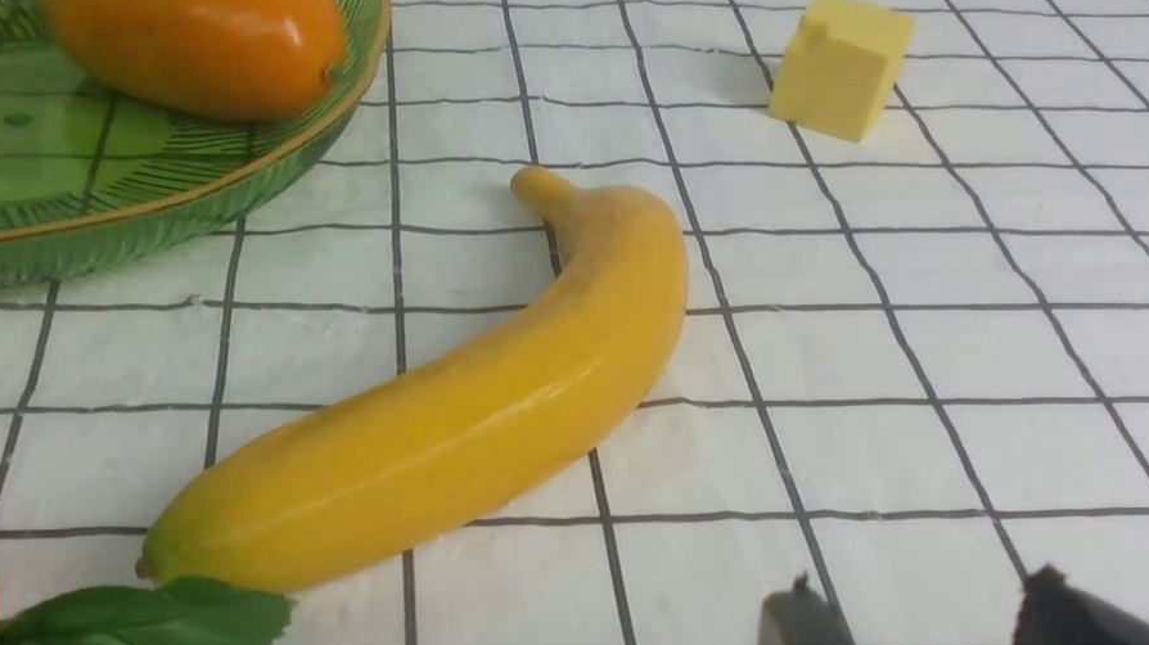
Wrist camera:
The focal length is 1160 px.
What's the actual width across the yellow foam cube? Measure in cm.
The yellow foam cube has a width of 3.8 cm.
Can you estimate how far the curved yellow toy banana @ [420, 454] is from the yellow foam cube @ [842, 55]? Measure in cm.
A string stretched from the yellow foam cube @ [842, 55] to the curved yellow toy banana @ [420, 454] would measure 24.0 cm.
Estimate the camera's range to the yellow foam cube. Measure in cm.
The range from the camera to the yellow foam cube is 40.0 cm.
